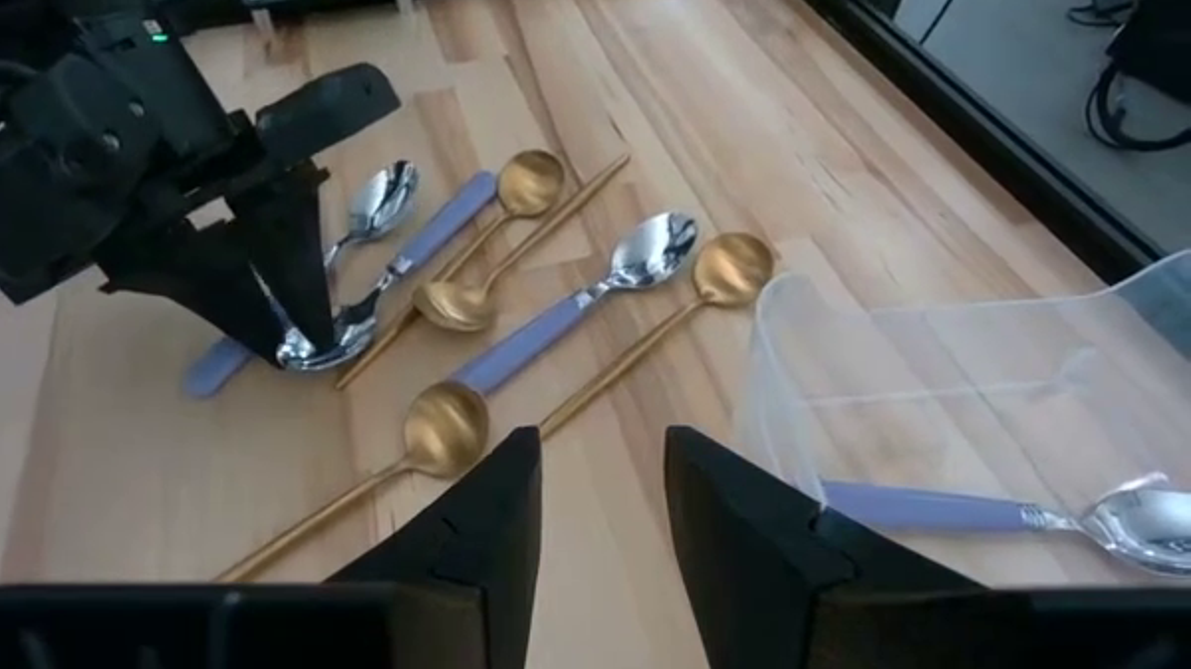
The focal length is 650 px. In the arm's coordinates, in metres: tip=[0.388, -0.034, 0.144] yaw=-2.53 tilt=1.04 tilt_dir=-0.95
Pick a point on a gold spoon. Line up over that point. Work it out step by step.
Gold spoon: pixel (451, 304)
Where the gripper would land: (585, 659)
Gap right in the image ≈ -0.060 m
Gap up in the image ≈ 0.151 m
Image right, in the arm's axes = (cos(yaw), sin(yaw)) = (cos(-2.53), sin(-2.53)) = (-0.819, -0.574)
Image up, in the arm's axes = (-sin(yaw), cos(yaw)) = (0.574, -0.819)
Move = gap right × image right + gap up × image up = -0.060 × (-0.819, -0.574) + 0.151 × (0.574, -0.819) = (0.136, -0.089) m
Target = tip + move = (0.388, -0.034) + (0.136, -0.089) = (0.524, -0.123) m
Distance to move = √(0.136² + (-0.089)²) = 0.163 m
Lined up before moving (within 0.02 m)? 0.163 ≥ 0.02, so no
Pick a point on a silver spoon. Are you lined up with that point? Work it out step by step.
Silver spoon: pixel (650, 255)
Where the gripper would land: (585, 659)
Gap right in the image ≈ 0.037 m
Gap up in the image ≈ 0.183 m
Image right, in the arm's axes = (cos(yaw), sin(yaw)) = (cos(-2.53), sin(-2.53)) = (-0.819, -0.574)
Image up, in the arm's axes = (-sin(yaw), cos(yaw)) = (0.574, -0.819)
Move = gap right × image right + gap up × image up = 0.037 × (-0.819, -0.574) + 0.183 × (0.574, -0.819) = (0.075, -0.171) m
Target = tip + move = (0.388, -0.034) + (0.075, -0.171) = (0.463, -0.205) m
Distance to move = √(0.075² + (-0.171)²) = 0.187 m
Lined up (within 0.02 m)? 0.187 ≥ 0.02, so no
